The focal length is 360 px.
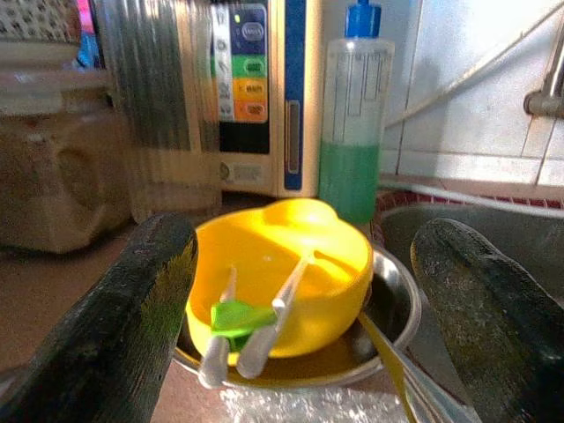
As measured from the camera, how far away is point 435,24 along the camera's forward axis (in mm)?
444

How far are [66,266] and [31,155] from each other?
92mm

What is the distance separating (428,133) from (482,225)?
0.144m

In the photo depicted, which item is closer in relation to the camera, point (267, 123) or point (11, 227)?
point (11, 227)

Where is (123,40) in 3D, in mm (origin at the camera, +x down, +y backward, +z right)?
(-132, -272, -125)

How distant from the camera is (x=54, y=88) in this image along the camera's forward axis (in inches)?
10.02

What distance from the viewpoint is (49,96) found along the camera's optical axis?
9.94 inches

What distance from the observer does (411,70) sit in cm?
46.7

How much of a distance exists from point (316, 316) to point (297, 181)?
0.705 ft

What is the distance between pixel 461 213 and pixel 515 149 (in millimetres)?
140

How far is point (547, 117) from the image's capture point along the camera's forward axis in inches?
18.22

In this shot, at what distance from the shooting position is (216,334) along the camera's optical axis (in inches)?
4.94

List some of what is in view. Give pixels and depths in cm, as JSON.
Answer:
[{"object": "yellow bowl", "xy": [282, 269], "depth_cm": 24.8}]

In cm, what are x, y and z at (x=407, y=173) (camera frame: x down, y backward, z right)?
(-5.6, -51.8, 17.9)

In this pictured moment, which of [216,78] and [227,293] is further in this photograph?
[216,78]

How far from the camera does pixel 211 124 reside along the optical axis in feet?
1.090

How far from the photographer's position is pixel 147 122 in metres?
0.302

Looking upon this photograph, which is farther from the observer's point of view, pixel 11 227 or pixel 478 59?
pixel 478 59
